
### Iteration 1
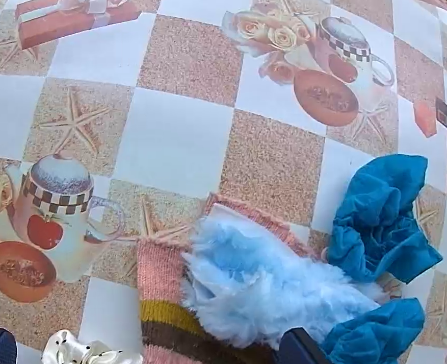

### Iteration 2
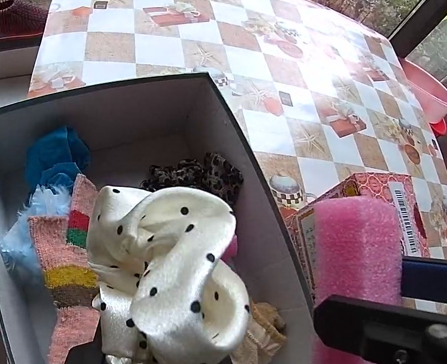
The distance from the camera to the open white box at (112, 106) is 25.5 cm.
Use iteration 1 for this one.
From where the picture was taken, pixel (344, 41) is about 22.7 cm away.
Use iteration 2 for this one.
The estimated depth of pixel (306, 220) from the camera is 26.4 cm.
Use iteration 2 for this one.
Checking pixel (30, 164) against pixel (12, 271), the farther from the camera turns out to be pixel (30, 164).
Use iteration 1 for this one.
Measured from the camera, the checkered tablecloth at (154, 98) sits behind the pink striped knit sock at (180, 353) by 4.7 cm.
